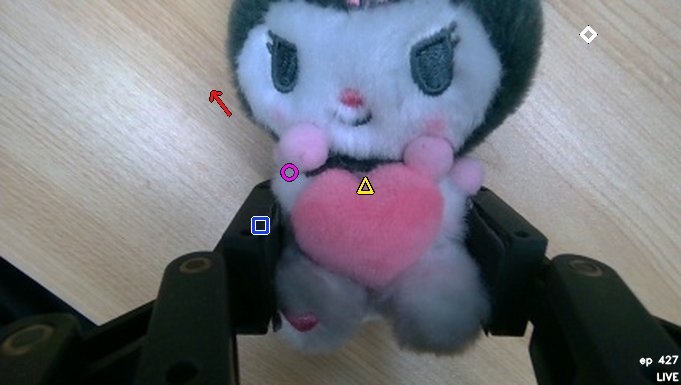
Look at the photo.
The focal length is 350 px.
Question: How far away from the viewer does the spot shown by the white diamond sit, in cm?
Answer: about 11.5 cm

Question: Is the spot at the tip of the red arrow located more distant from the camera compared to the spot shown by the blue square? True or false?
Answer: true

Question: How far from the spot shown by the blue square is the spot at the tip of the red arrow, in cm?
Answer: about 6.5 cm

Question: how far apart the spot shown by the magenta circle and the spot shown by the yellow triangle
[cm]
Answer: about 1.6 cm

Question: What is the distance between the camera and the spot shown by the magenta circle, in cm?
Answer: about 6.8 cm

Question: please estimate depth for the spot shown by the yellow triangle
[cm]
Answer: about 6.1 cm

